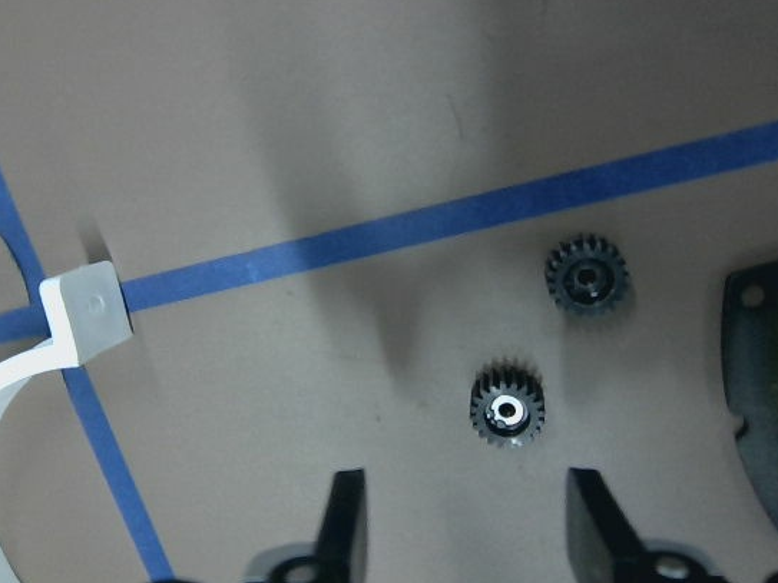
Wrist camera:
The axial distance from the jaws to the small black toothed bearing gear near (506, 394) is 3.6 cm.
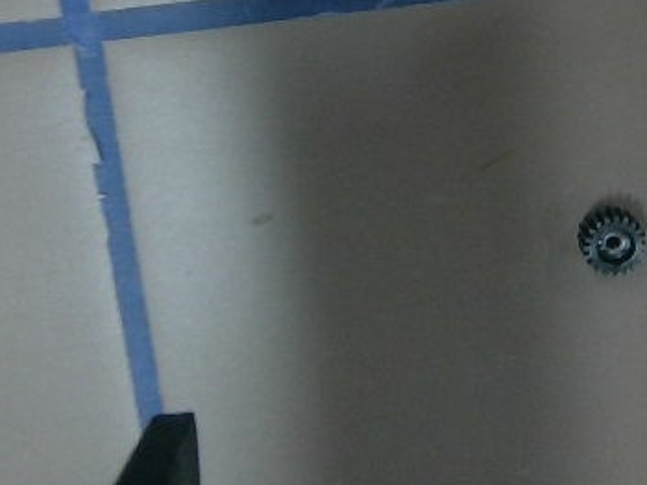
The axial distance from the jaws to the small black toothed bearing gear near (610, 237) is 14.1 cm.
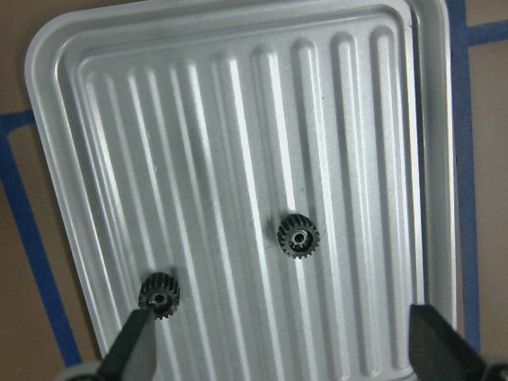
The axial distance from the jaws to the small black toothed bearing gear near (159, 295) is 6.3 cm.
